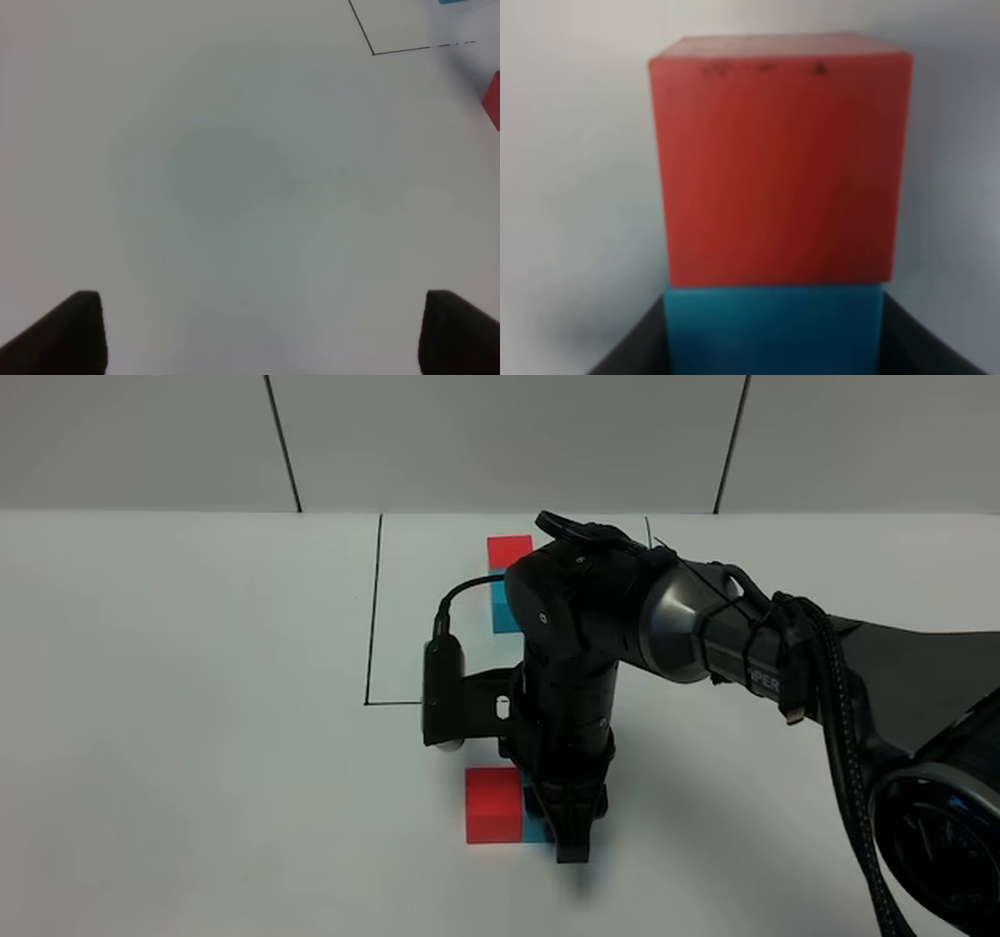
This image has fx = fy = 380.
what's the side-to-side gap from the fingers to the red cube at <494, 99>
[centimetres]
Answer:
Right 27 cm
